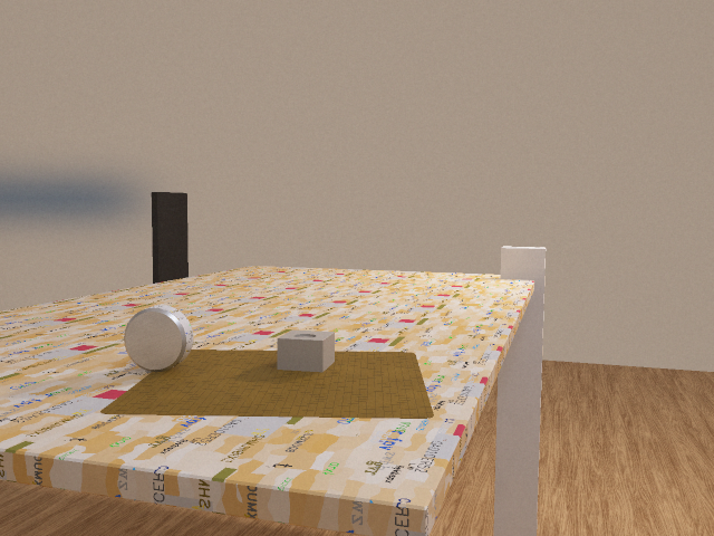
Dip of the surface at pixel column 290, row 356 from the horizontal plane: 90 degrees
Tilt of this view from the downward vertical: 85 degrees
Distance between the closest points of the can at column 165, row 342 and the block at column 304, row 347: 11.2 centimeters
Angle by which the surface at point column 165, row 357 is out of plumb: 0 degrees
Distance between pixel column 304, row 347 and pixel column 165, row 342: 17.9 centimeters
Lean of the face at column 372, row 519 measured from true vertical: 0 degrees
